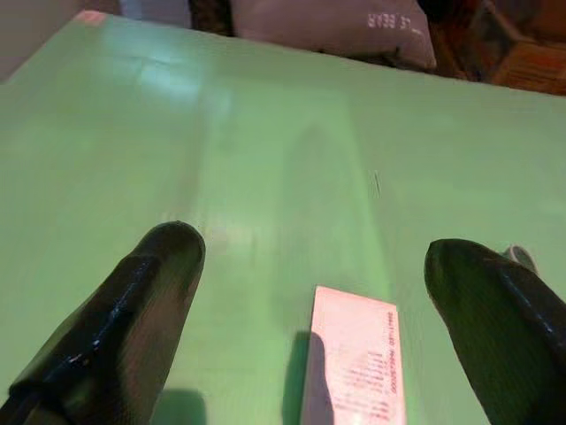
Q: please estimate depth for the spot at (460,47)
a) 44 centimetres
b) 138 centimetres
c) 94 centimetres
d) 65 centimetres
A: c
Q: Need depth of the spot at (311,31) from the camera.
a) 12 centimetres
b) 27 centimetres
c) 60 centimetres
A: c
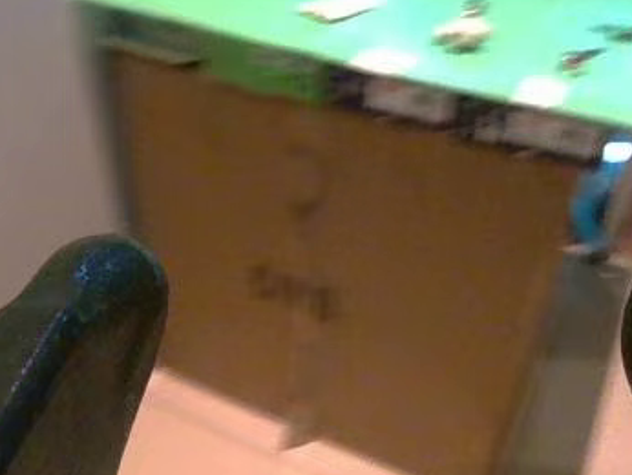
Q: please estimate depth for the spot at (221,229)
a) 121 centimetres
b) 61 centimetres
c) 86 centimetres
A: c
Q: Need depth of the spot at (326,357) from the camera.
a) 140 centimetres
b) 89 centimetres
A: b
